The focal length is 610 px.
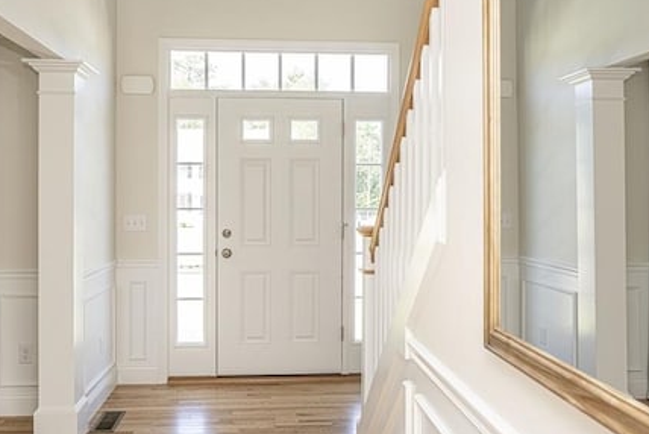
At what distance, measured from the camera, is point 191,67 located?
4379 millimetres

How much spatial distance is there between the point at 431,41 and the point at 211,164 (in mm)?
2886

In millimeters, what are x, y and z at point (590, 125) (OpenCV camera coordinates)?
(371, -129, 866)

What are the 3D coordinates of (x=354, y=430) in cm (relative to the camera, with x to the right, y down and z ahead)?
(16, 119, 348)

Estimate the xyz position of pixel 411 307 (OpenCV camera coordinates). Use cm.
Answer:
(27, 28, 190)

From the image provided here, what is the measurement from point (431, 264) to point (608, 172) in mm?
863

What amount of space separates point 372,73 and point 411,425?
10.3 ft

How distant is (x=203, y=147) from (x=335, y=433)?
84.8 inches

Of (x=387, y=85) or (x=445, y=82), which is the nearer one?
(x=445, y=82)

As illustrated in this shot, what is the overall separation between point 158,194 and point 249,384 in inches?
58.1

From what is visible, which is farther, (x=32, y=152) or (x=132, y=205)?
(x=132, y=205)

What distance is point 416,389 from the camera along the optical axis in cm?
186

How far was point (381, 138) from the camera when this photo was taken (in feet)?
14.8

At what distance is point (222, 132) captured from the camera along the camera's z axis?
173 inches

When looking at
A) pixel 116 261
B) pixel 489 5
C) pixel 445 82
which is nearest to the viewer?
pixel 489 5

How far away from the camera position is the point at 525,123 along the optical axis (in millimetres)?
1111

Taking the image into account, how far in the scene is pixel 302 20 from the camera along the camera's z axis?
4371mm

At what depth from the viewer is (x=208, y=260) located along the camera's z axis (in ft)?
14.5

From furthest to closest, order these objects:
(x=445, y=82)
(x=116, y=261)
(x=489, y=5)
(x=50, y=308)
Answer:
(x=116, y=261), (x=50, y=308), (x=445, y=82), (x=489, y=5)

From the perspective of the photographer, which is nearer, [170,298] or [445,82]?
[445,82]

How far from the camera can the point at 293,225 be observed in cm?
445

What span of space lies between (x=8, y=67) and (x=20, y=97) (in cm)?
19

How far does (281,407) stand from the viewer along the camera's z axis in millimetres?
3856
